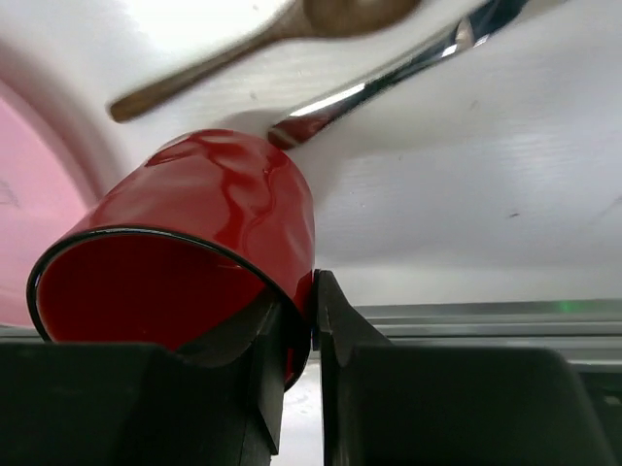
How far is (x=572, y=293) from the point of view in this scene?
0.213 meters

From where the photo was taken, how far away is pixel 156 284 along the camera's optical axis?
6.43 inches

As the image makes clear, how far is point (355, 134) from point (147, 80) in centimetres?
10.4

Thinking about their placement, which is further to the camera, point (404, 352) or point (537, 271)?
point (537, 271)

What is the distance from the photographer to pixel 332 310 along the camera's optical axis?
0.332 ft

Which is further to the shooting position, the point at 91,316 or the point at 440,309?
the point at 440,309

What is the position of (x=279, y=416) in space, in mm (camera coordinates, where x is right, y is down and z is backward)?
(-12, 54, -110)

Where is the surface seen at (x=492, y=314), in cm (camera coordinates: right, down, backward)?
(10.5, 5.1, -23.2)

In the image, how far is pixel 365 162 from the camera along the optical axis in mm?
190

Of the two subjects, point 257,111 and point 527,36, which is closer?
point 527,36

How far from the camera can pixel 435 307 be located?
0.236m

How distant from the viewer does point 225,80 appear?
0.178 meters

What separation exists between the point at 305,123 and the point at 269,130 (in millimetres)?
19

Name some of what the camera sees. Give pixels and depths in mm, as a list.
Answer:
- brown-handled utensil [243, 49]: 166 mm

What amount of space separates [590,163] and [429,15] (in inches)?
3.93

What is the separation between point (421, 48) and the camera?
156mm

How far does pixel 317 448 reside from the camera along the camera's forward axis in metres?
0.340

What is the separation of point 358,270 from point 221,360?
167 millimetres
